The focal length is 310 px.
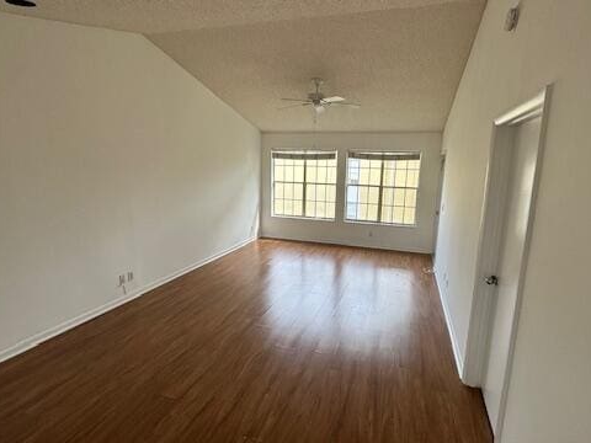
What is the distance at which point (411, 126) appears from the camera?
589 centimetres

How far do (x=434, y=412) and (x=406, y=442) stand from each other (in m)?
0.35

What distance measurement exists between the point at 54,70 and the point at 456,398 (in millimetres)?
4360

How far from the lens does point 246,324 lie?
3.34m

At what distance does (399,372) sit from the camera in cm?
251

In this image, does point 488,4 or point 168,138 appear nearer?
point 488,4

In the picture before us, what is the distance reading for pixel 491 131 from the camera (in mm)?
2023

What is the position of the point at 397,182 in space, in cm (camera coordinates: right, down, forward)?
(225, -85, 659)

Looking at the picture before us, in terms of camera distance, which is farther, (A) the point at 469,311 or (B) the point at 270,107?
(B) the point at 270,107

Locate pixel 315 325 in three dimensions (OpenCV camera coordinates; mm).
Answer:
(235, 1109, 3291)

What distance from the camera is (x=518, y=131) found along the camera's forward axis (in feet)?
5.97

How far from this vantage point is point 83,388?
2.43m

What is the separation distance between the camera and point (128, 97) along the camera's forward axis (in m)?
3.78

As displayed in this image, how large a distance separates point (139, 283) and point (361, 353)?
296cm

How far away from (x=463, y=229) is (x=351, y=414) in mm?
1895

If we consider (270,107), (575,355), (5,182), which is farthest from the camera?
(270,107)

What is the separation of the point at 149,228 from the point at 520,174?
4.15 metres

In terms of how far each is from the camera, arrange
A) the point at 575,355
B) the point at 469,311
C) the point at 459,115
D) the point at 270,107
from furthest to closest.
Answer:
1. the point at 270,107
2. the point at 459,115
3. the point at 469,311
4. the point at 575,355

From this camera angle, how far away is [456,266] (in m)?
3.11

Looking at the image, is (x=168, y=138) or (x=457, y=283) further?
(x=168, y=138)

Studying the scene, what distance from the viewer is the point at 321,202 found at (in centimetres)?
726

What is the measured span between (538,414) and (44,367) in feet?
11.1

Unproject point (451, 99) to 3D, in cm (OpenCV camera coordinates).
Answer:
(238, -186, 450)
